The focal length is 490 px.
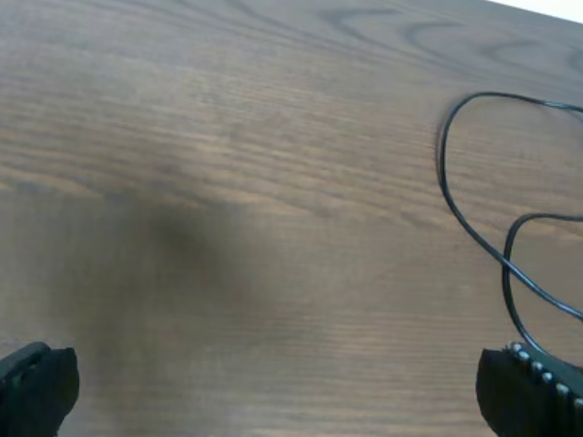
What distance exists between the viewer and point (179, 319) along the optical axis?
0.32 meters

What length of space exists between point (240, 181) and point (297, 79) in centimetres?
13.3

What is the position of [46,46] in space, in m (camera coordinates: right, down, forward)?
(-0.204, -0.143, 0.392)

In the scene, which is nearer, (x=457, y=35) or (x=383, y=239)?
(x=383, y=239)

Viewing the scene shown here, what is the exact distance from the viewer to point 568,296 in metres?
0.43

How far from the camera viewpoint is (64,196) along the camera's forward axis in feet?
1.11

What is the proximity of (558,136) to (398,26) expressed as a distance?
0.21 meters

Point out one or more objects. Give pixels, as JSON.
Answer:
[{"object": "cable", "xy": [443, 155]}]

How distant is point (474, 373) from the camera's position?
1.214 ft

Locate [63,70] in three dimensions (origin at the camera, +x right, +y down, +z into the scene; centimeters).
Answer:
(-18.7, -12.1, 38.6)

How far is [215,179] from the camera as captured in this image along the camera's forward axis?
38.1cm

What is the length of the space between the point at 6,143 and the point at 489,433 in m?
0.40

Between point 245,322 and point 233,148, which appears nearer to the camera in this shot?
point 245,322

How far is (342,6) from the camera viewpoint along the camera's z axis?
1.744 ft

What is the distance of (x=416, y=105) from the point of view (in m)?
0.49

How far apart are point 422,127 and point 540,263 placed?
0.17 metres

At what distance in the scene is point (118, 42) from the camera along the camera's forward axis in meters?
0.42

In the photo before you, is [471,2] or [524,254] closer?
[524,254]
